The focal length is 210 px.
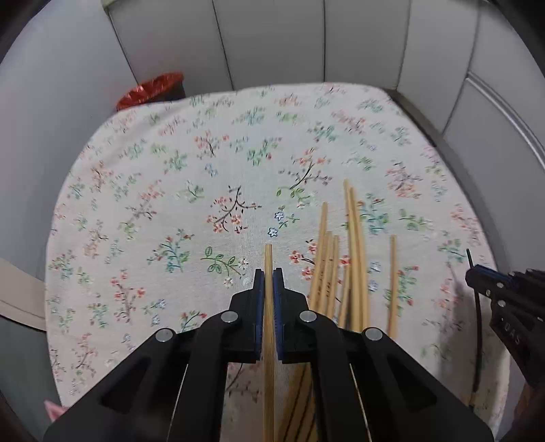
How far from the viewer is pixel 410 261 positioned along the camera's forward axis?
0.541ft

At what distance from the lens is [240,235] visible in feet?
0.643

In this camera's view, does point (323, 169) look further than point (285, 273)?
Yes

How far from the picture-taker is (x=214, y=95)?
0.326 metres

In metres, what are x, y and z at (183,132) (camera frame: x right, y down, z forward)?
(-0.133, -0.144, 0.284)

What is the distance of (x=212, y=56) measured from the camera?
23.53 inches

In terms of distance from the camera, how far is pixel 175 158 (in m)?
0.257

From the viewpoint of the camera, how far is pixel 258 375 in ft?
0.448

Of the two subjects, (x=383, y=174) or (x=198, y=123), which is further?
(x=198, y=123)

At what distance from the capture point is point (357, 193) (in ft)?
0.670

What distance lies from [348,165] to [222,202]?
147mm

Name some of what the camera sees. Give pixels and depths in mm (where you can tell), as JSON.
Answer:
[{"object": "single bamboo chopstick", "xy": [268, 258]}, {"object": "floral tablecloth", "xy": [164, 190], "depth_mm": 232}, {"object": "red-rimmed bin", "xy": [153, 89], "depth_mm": 577}]

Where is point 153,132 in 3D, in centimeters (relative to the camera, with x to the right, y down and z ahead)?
(-19.8, -15.8, 29.6)

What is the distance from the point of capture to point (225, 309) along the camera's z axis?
16.5 cm

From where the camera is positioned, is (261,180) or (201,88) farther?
(201,88)

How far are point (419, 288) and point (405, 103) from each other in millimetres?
1025

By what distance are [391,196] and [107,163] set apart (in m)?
0.417

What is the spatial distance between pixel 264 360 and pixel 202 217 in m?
0.148
